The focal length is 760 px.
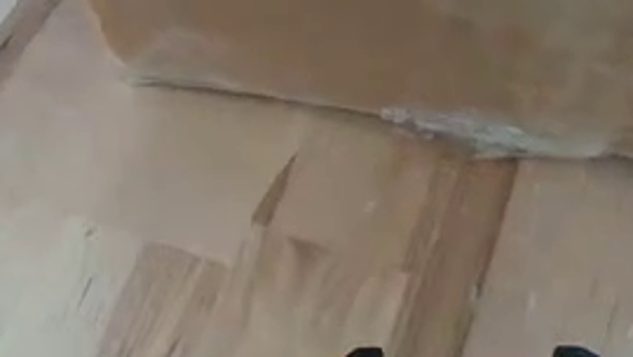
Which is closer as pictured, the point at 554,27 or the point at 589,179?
the point at 554,27

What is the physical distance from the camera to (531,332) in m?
0.19

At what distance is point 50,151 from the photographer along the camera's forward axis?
0.708ft

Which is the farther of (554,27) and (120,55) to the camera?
(120,55)

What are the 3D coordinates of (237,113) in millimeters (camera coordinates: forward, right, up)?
(224, -22, 18)

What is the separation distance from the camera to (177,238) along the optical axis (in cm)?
20.3

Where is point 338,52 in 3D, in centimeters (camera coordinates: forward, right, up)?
(19.0, 0.6, 3.0)

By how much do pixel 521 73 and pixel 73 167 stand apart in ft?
0.39

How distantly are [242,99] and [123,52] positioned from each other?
0.112 feet

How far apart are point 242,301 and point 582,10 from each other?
106 millimetres

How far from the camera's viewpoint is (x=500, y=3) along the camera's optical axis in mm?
162

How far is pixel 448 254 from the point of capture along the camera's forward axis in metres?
0.20

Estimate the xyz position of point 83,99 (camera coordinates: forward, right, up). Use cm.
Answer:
(22.5, -6.4, 2.1)

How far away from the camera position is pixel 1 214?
0.675ft

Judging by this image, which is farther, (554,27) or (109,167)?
(109,167)

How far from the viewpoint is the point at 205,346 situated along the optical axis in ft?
0.62

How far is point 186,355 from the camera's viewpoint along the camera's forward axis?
0.611ft

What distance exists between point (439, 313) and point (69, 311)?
9.2 centimetres

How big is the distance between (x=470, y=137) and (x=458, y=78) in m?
0.03

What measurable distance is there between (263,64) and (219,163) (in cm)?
3.1

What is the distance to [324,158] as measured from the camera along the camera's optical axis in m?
0.22
